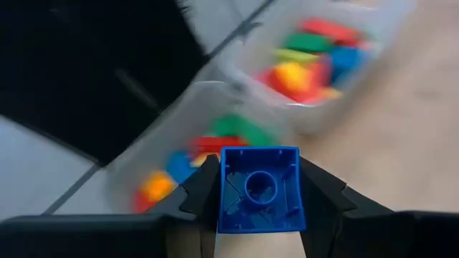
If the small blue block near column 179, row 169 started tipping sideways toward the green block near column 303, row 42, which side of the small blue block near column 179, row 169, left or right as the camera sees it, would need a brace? right
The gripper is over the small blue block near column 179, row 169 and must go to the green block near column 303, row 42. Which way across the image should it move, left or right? right
